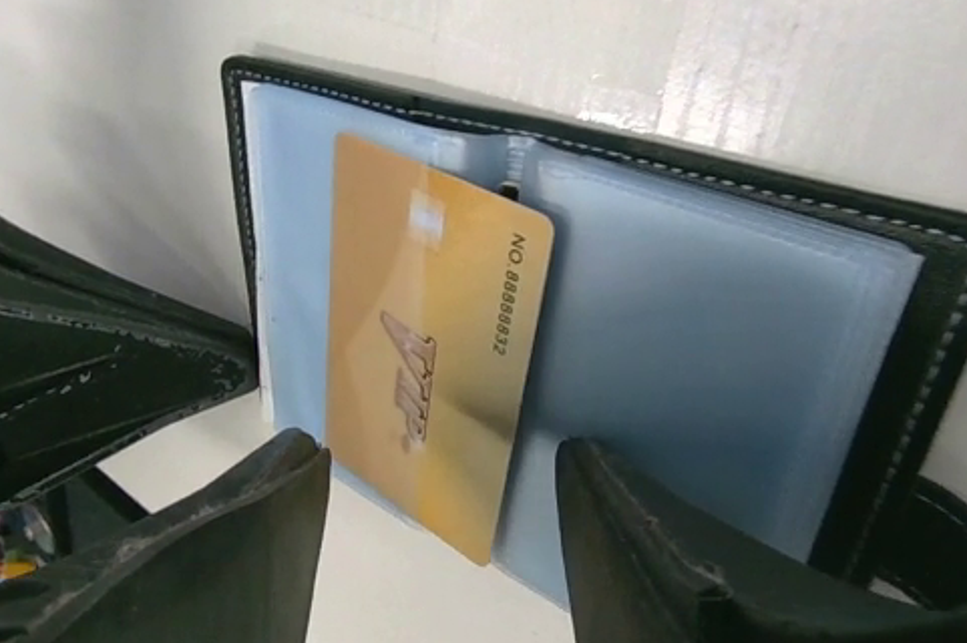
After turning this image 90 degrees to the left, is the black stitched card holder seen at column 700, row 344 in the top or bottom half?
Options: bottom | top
top
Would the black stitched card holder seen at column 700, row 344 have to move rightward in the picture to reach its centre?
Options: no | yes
no
